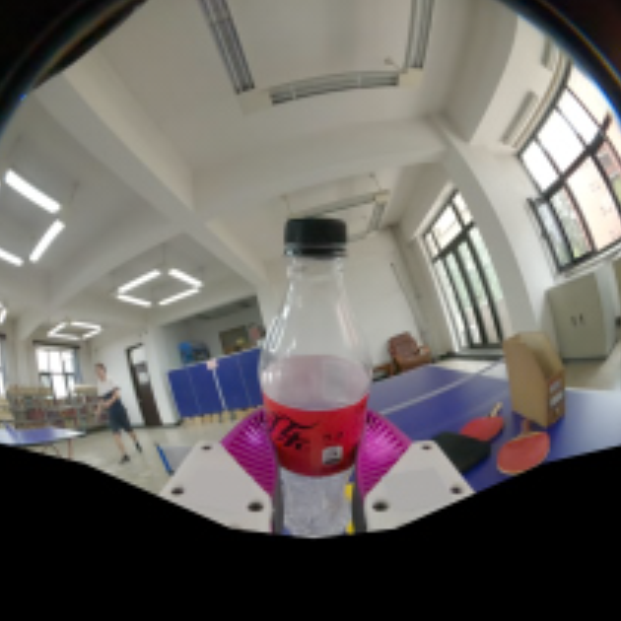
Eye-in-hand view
Compare the spot at pixel (119, 285) with the spot at pixel (495, 128): which one is closer to the camera? The spot at pixel (495, 128) is closest.
I'm trying to figure out how much farther back the spot at pixel (223, 311) is than the spot at pixel (415, 246). Any idea? Roughly 2.79 m farther from the camera.
Need the closer of the spot at pixel (471, 211) and the spot at pixel (379, 297) to the camera. Pretty sure it's the spot at pixel (471, 211).
Report the depth value at the spot at pixel (178, 362). Somewhere near 7.70 m.
Let me check the distance from the spot at pixel (471, 211) to the spot at pixel (119, 285). roughly 6.88 m
